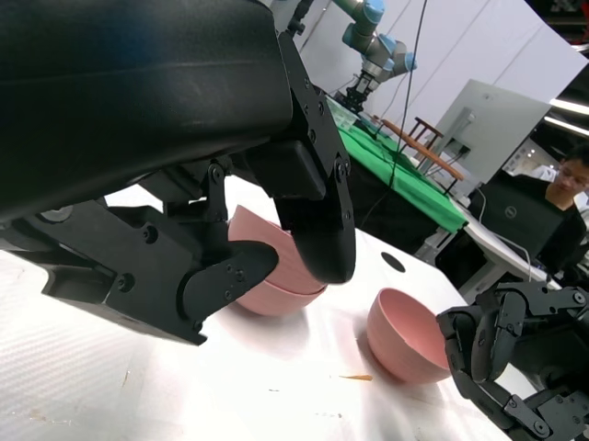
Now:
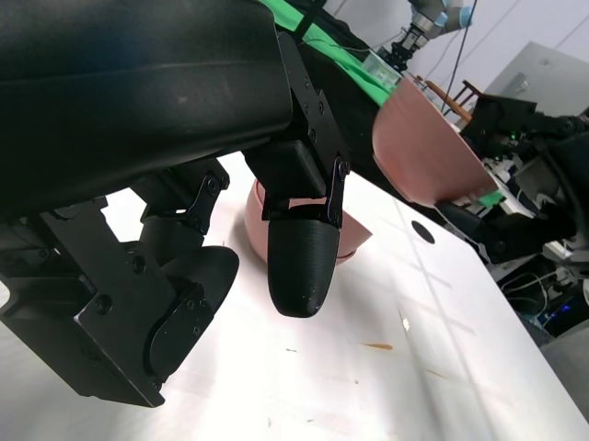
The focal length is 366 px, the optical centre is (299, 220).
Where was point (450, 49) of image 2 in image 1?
[399, 91]
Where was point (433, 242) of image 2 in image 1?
[403, 270]
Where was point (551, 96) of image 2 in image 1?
[496, 127]
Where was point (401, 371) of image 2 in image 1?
[384, 400]
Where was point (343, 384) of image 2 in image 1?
[328, 418]
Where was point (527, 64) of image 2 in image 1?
[471, 99]
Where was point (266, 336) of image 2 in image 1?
[247, 378]
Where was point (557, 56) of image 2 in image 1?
[495, 91]
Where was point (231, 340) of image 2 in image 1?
[213, 385]
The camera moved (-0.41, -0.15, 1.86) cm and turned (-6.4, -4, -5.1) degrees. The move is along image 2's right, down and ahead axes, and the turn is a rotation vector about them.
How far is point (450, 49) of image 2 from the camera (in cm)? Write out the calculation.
Match in image 1: (399, 91)
Lens distortion: small
Without the rotation = (399, 91) rotated by (6.4, 4, 5.1) degrees = (446, 51)
Parallax in x = 446 - 450 = -4 px, too small to triangulate
Depth ≈ 193.3 cm
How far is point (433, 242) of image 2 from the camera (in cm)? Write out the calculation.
Match in image 1: (403, 270)
Lens distortion: small
Without the rotation = (403, 270) rotated by (6.4, 4, 5.1) degrees = (427, 240)
Parallax in x = 427 - 433 = -6 px, too small to triangulate
Depth ≈ 67.0 cm
